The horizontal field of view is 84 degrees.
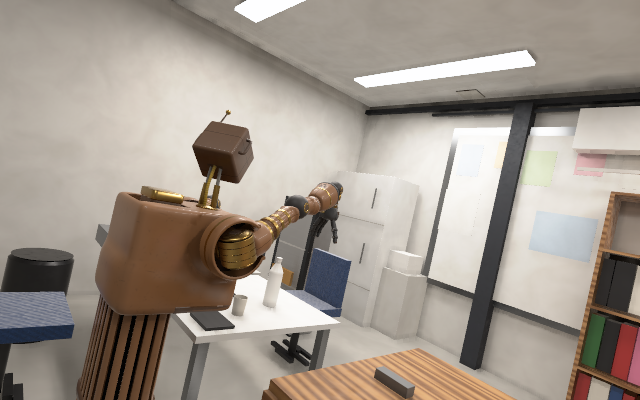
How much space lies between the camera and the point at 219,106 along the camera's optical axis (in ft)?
13.102

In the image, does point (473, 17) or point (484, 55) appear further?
point (484, 55)

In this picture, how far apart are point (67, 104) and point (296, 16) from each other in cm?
218.4

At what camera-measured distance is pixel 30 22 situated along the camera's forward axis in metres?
2.866

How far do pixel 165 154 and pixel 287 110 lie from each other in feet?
5.403

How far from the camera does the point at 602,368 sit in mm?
2791

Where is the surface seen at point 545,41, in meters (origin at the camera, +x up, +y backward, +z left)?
(1.263, -2.815, -1.796)

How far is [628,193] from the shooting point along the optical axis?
9.190ft

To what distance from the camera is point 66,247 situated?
3.240 metres

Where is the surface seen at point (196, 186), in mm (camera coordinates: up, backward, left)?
(151, -3951, 1381)

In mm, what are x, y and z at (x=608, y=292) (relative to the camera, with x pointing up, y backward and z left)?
(-741, -2831, -2311)

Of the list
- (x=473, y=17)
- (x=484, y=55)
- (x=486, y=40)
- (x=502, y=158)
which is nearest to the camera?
(x=473, y=17)

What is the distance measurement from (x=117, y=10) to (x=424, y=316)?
4.592 metres

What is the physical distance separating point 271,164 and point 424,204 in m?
2.050

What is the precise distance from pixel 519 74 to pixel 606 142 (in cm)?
98.1

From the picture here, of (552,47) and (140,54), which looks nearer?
(552,47)

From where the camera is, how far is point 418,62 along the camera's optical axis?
3.675 metres

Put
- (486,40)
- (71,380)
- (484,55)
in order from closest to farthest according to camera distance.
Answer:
1. (71,380)
2. (486,40)
3. (484,55)

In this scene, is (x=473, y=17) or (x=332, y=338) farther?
(x=332, y=338)

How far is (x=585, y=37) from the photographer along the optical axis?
265.2 cm

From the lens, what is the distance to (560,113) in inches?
142.51

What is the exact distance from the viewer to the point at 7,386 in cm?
182.9

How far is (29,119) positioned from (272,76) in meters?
2.481
